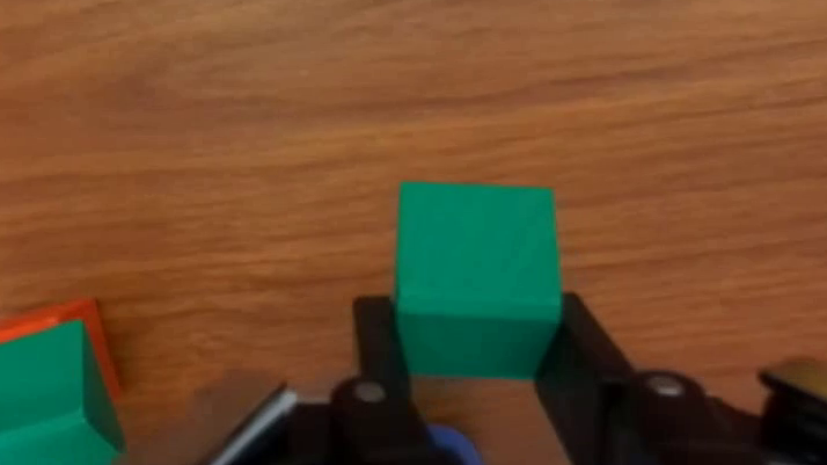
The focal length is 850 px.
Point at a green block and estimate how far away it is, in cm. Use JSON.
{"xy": [475, 233], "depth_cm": 18.1}
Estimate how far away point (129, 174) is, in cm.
25.0
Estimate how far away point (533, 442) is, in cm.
25.4
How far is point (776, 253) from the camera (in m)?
0.24
